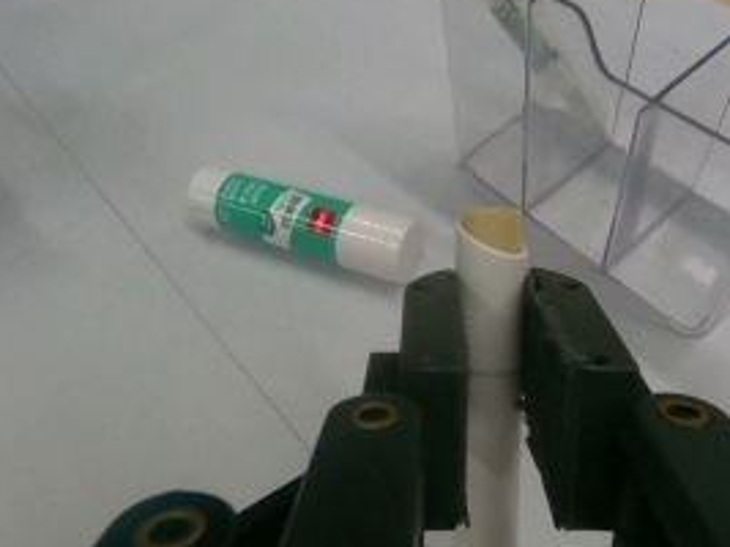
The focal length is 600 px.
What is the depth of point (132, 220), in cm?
26.5
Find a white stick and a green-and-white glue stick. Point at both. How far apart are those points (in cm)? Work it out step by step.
White stick: at (490, 239), depth: about 10.1 cm
Green-and-white glue stick: at (354, 236), depth: about 21.9 cm
Gap in the image plane: about 4.1 cm
Depth gap = 21.9 - 10.1 = 11.8 cm
Distance = sqrt(gap in the image plane^2 + depth gap^2) = sqrt(4.1^2 + 11.8^2) = 12.5 cm
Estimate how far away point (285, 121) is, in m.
0.292
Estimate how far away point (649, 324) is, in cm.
21.5
